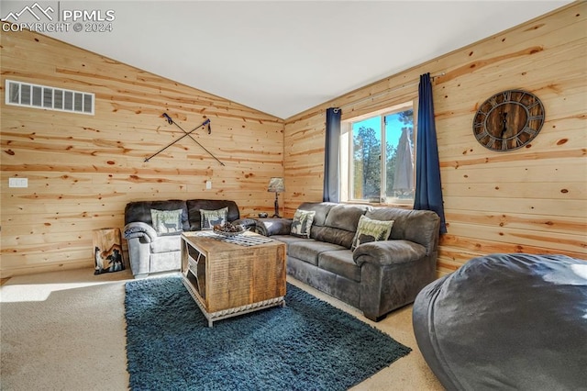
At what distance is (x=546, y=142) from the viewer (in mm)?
2223

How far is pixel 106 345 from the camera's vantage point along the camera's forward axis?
77.9 inches

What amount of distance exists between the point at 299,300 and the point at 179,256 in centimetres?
186

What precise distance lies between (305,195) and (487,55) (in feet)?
10.4

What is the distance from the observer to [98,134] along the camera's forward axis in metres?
3.98

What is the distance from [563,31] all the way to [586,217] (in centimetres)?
146

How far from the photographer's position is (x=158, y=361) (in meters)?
1.77

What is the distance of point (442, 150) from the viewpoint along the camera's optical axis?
2.92 meters

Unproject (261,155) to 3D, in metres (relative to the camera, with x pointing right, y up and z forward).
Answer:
(-0.63, 0.79, 5.39)

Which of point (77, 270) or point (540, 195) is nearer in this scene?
point (540, 195)

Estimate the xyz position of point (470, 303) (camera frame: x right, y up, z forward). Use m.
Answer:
(0.94, -0.58, 1.45)

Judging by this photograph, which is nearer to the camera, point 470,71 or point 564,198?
point 564,198

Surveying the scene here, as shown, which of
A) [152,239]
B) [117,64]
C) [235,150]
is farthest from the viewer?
[235,150]

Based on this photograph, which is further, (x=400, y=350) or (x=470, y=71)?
(x=470, y=71)

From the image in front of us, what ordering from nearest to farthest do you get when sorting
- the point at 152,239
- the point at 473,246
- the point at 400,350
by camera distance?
1. the point at 400,350
2. the point at 473,246
3. the point at 152,239

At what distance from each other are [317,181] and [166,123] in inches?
106

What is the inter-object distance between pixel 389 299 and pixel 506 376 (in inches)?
47.0

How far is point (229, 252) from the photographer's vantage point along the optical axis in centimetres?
229

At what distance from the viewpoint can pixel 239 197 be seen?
16.9ft

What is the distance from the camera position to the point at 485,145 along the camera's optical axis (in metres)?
2.57

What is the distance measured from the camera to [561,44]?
215 centimetres

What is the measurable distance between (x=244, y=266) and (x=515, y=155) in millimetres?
2561

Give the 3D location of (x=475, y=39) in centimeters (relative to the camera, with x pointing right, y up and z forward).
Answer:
(174, 148, 260)
